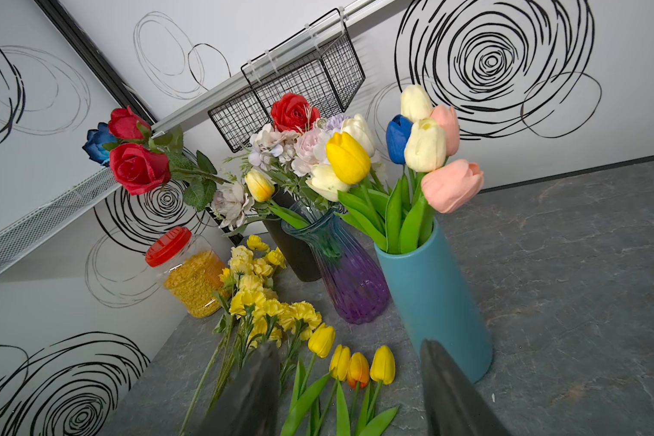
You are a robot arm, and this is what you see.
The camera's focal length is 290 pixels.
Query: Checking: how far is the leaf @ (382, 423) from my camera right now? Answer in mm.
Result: 367 millimeters from the camera.
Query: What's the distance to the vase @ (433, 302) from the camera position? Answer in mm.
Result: 303 millimeters, roughly.
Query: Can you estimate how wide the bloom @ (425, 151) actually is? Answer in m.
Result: Best guess: 0.031 meters.
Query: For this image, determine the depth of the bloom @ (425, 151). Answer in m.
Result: It's roughly 0.235 meters from the lens.
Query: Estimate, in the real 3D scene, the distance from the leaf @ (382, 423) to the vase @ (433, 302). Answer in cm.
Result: My estimate is 18.6 centimeters.
